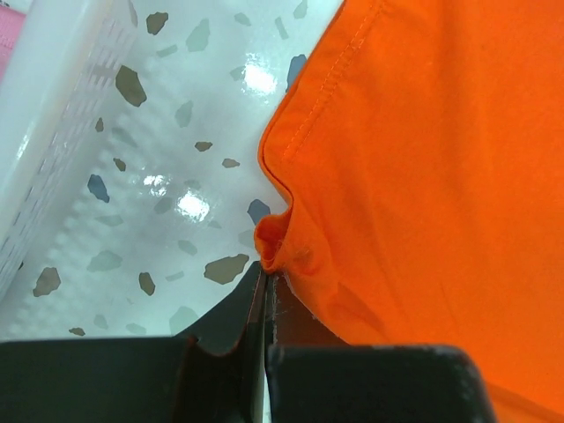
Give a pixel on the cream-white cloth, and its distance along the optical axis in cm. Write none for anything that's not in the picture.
none

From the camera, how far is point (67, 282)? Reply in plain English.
The depth is 19.0 cm.

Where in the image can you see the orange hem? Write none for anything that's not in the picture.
(441, 159)

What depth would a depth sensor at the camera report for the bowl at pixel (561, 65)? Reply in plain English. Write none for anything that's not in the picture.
none

